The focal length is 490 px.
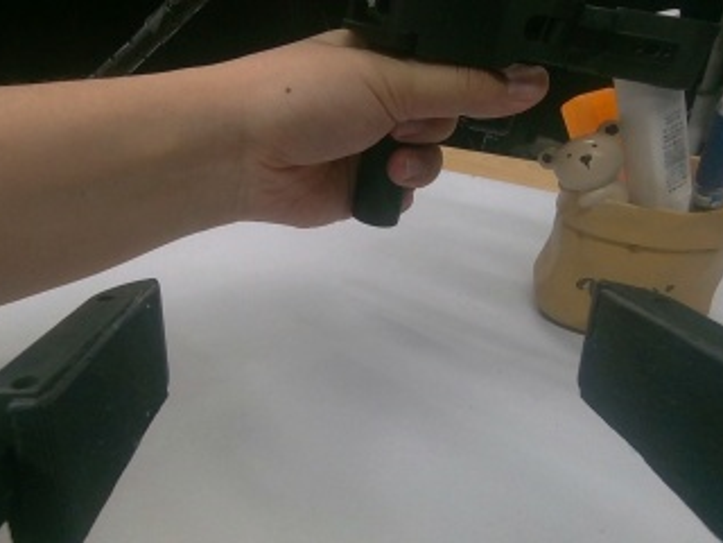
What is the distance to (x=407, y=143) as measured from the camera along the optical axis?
0.22 meters

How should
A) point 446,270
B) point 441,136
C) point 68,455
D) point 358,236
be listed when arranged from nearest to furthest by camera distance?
point 68,455 → point 441,136 → point 446,270 → point 358,236

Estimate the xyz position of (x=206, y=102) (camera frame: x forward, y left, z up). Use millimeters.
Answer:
(180, 58, 63)

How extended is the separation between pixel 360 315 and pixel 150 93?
0.17 m

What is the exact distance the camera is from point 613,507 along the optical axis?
0.623ft

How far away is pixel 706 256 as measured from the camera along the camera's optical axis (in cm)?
22.6

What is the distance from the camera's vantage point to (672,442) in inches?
3.25

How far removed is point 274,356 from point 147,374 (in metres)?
0.19

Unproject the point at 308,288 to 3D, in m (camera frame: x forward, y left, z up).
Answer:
(0.325, 0.036, -0.011)

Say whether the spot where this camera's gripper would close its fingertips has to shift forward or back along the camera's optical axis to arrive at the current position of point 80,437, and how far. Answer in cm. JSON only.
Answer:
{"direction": "back", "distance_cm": 5.0}

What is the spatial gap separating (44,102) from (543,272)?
246mm

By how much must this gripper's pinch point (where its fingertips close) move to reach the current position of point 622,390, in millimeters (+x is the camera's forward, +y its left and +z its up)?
(-22, -47, -15)

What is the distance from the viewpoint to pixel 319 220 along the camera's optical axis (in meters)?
0.23

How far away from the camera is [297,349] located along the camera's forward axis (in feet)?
0.90

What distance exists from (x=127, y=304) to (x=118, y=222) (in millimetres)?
122

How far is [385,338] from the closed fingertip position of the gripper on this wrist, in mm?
169

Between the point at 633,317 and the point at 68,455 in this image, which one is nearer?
the point at 68,455

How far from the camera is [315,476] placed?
20.8 cm

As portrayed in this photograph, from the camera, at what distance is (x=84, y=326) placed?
0.234 feet

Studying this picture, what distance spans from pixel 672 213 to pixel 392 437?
15.2 centimetres

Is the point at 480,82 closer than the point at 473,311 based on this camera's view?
Yes

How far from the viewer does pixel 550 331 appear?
0.27 meters

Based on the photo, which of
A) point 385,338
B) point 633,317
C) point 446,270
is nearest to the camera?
point 633,317

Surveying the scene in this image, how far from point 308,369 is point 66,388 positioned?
0.674 feet

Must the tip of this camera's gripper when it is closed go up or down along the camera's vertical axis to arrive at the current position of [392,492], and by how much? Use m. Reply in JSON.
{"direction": "down", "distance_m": 0.083}

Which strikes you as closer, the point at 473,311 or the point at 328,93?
the point at 328,93

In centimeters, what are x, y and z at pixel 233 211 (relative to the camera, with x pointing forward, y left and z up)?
(20.6, 5.5, 2.6)
